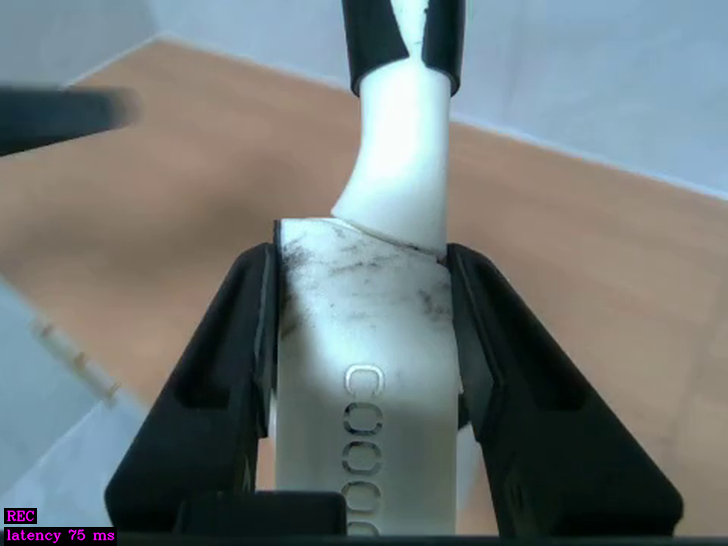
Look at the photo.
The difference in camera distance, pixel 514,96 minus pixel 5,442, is -43.5 centimetres.
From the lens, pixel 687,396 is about 48.2 centimetres away.
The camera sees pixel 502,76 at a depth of 67.0 centimetres.
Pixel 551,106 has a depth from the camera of 65.9 centimetres.
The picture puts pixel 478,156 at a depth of 73.3 centimetres.
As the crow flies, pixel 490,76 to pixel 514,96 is 4.2 centimetres.
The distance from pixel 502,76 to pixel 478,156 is 11.3 centimetres.
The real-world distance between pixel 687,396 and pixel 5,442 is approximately 135.9 centimetres.
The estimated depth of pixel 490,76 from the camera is 68.1 centimetres.
